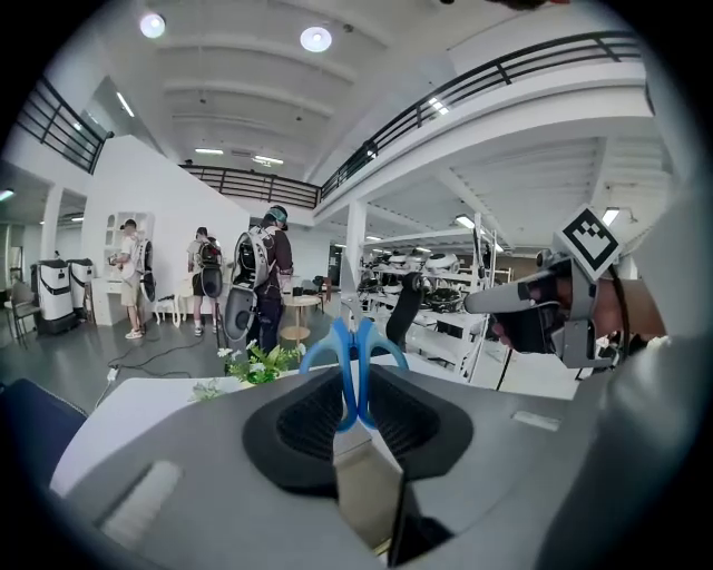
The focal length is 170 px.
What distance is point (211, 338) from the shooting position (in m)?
1.98

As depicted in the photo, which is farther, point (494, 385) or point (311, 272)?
point (311, 272)

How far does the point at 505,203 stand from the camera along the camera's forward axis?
7.657ft

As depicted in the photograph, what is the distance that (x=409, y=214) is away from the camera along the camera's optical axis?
3.92 m

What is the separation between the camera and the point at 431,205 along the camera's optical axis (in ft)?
10.48

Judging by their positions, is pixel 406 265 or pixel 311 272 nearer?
pixel 406 265

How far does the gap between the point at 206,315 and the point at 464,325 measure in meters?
4.04

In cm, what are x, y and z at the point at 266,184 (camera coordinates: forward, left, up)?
(409.9, 257.9, 288.1)

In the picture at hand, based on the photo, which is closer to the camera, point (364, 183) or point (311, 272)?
point (364, 183)

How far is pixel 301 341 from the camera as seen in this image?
2398 mm

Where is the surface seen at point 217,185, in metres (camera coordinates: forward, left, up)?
(3.389, 3.746, 2.674)

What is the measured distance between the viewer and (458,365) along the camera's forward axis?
1346mm

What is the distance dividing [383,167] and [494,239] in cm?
177.0

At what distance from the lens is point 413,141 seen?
61.04 inches

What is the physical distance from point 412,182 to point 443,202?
136.9cm

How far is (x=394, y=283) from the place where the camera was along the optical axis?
248.5cm

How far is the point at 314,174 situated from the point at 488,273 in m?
7.11

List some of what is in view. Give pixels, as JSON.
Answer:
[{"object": "blue handles", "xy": [353, 360]}]
